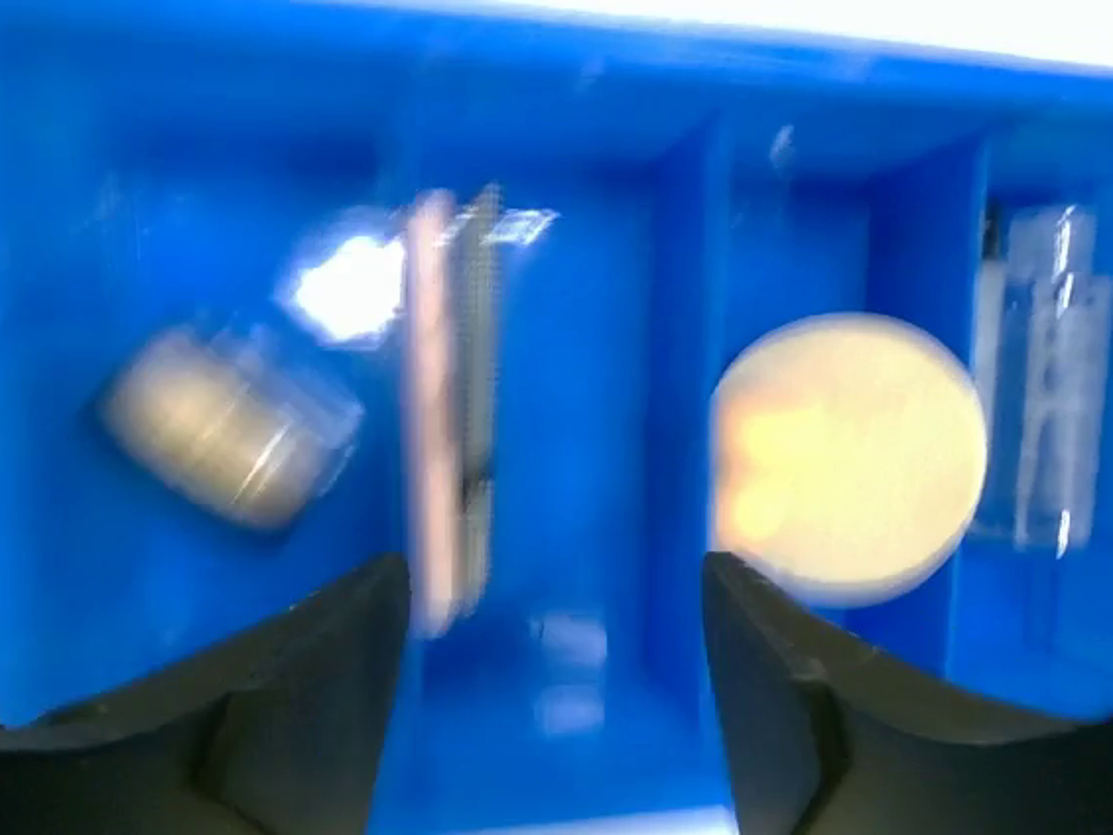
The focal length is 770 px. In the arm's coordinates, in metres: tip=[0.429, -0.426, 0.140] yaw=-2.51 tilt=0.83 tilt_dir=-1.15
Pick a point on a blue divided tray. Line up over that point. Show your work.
Blue divided tray: pixel (146, 152)
Where the gripper would land: (487, 507)
Error right in the image ≈ -0.096 m
Error up in the image ≈ 0.105 m
Image right, in the arm's axes = (cos(yaw), sin(yaw)) = (cos(-2.51), sin(-2.51)) = (-0.807, -0.590)
Image up, in the arm's axes = (-sin(yaw), cos(yaw)) = (0.590, -0.807)
Move = error right × image right + error up × image up = -0.096 × (-0.807, -0.590) + 0.105 × (0.590, -0.807) = (0.139, -0.028) m
Target = tip + move = (0.429, -0.426) + (0.139, -0.028) = (0.568, -0.454) m
Length of the move = √(0.139² + (-0.028)²) = 0.142 m
Lined up before the move (within 0.02 m)? 0.142 ≥ 0.02, so no
